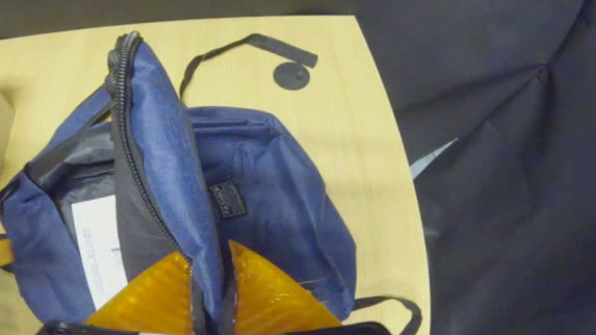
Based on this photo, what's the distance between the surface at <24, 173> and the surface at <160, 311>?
Roughly 39.6 cm.
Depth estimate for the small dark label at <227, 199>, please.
Roughly 37.0 cm.
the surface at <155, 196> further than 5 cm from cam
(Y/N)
Y.
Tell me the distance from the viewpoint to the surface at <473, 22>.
Roughly 53.8 cm.
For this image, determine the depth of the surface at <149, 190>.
Roughly 11.8 cm.
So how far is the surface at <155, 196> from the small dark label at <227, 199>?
Roughly 25.5 cm.
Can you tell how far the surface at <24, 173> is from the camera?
Roughly 33.9 cm.
